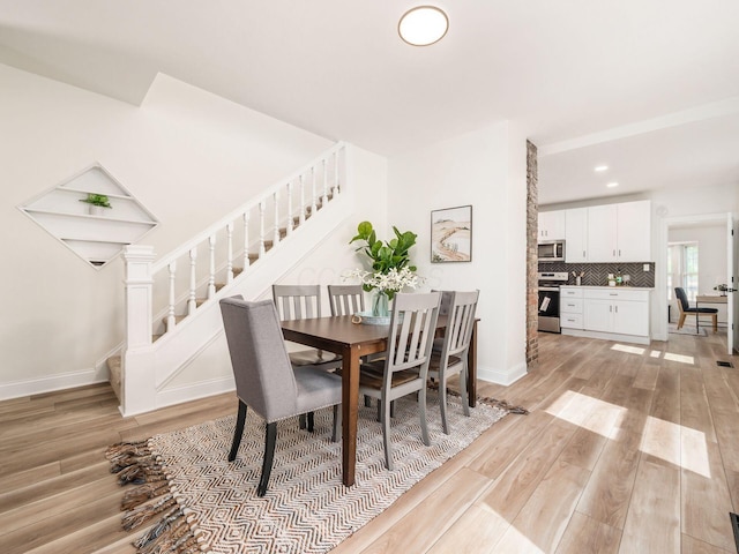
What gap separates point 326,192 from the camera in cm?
400

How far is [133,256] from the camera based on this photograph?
252 cm

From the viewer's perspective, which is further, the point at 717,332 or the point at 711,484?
the point at 717,332

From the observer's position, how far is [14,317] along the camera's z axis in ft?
9.37

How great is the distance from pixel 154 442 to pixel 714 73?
492 centimetres

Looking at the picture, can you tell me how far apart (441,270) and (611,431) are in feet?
7.46

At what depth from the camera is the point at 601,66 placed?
2.55m

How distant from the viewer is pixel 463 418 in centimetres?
256

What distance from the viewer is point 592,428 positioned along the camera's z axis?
242 centimetres

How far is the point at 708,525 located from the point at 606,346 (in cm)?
447

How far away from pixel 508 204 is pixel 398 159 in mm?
1792

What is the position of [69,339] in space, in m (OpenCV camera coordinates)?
(-2.81, 0.59, 3.10)

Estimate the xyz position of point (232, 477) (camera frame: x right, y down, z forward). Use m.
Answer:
(-0.73, 1.07, 1.77)

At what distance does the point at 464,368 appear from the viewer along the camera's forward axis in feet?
8.54

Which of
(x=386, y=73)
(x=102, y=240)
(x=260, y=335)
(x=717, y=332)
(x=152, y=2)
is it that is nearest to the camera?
(x=260, y=335)

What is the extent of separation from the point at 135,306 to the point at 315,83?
7.80 feet

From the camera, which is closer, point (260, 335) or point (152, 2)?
point (260, 335)

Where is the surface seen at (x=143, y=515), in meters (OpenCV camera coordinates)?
(-1.00, 1.05, 1.47)

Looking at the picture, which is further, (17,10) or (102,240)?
(102,240)

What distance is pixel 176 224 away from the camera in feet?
12.2

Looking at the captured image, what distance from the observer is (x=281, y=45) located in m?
2.43

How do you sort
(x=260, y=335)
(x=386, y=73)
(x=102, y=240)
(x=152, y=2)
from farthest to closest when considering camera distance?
(x=102, y=240), (x=386, y=73), (x=152, y=2), (x=260, y=335)

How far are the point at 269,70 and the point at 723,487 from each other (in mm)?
4025
